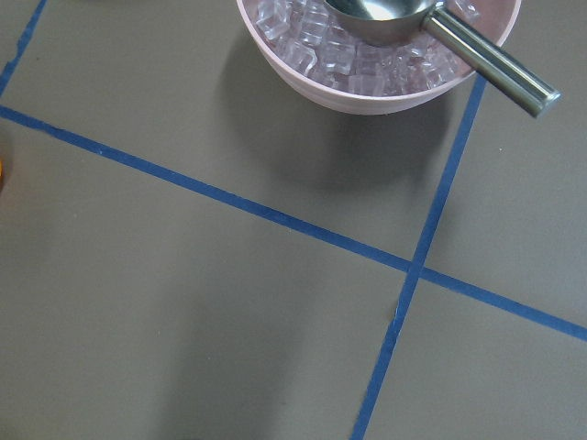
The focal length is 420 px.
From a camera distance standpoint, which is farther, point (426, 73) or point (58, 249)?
point (58, 249)

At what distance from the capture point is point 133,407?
1.103 ft

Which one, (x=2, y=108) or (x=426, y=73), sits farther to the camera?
(x=2, y=108)

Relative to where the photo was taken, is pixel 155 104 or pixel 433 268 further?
pixel 155 104

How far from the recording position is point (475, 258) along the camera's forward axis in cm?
35.2

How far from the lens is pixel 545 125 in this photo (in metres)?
0.37

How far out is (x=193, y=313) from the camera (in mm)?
347

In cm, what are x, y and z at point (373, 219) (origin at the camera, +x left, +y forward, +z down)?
(-6.7, 35.7, 0.1)

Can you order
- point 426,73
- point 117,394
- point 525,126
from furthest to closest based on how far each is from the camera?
point 525,126
point 117,394
point 426,73

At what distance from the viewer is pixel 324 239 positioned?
0.35m

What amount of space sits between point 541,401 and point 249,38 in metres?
0.39

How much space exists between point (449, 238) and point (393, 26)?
174 mm

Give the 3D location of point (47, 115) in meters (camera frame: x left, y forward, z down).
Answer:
(0.218, 0.374, -0.092)

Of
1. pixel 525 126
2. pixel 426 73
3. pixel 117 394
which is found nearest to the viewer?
pixel 426 73

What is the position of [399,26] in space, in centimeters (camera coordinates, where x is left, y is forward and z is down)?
(-6.9, 27.8, -12.7)

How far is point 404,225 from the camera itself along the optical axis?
1.169 feet

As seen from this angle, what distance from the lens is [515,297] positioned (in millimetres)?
347

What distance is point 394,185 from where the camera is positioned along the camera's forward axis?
1.185ft

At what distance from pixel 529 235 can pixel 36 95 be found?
445mm

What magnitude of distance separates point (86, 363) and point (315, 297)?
0.631 feet

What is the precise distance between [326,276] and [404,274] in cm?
6.4

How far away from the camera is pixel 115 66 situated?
14.97 inches

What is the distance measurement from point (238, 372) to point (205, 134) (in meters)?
0.20
